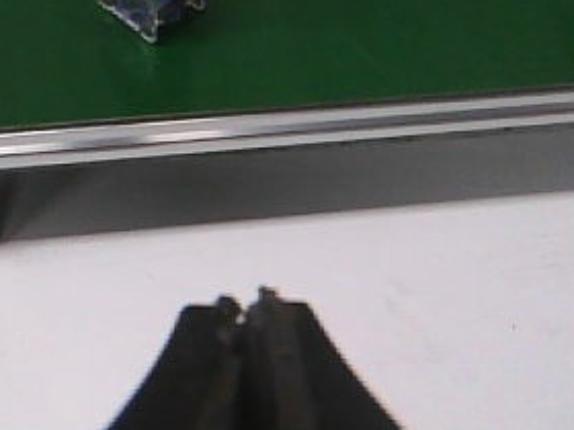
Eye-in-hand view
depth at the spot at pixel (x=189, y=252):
41.7 cm.
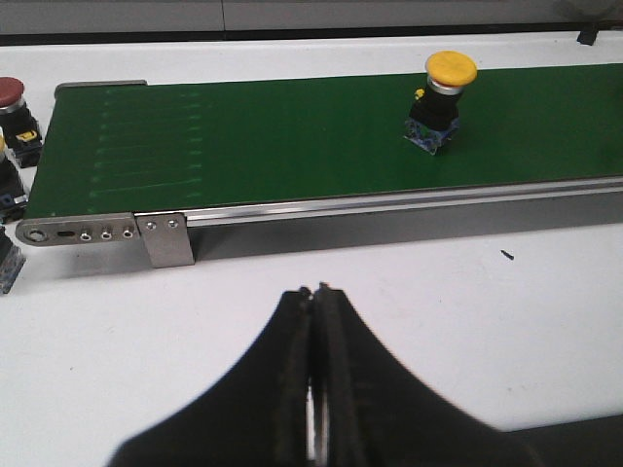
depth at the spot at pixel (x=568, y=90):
48.1 cm.
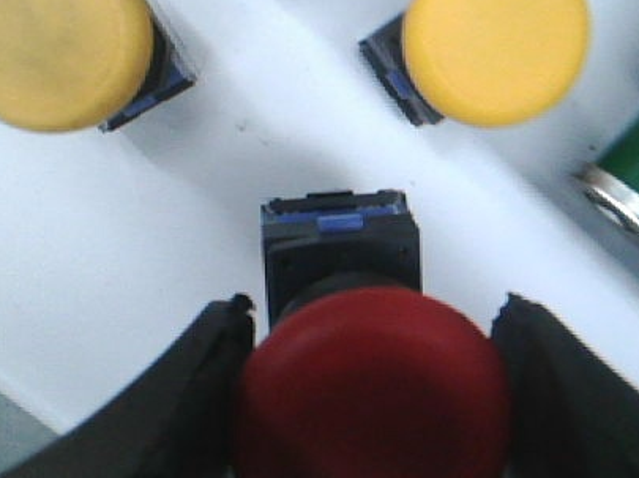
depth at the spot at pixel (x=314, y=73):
22.7 cm.
